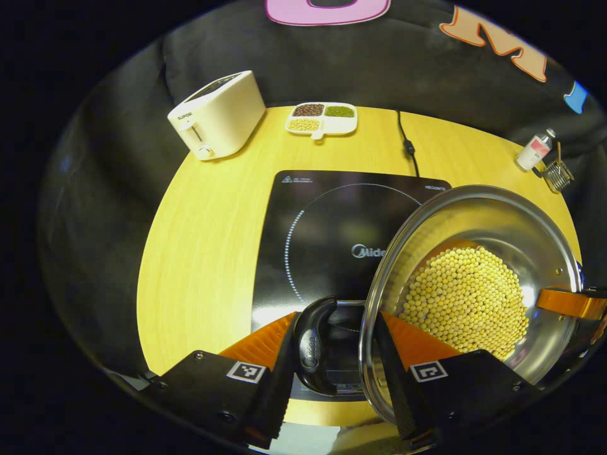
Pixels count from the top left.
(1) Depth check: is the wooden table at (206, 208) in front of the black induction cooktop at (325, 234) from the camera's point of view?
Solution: No
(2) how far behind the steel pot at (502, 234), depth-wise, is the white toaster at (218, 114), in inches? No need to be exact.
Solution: 5 inches
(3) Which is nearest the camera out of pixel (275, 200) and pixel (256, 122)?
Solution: Pixel (275, 200)
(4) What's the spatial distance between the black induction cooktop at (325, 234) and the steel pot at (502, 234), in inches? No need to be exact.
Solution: 8 inches
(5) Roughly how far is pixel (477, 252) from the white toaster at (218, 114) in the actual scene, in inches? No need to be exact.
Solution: 16 inches
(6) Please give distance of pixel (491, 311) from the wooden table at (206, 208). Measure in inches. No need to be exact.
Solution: 17 inches
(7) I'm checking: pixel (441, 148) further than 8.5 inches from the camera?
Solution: Yes
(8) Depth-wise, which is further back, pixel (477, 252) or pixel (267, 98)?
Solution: Pixel (267, 98)
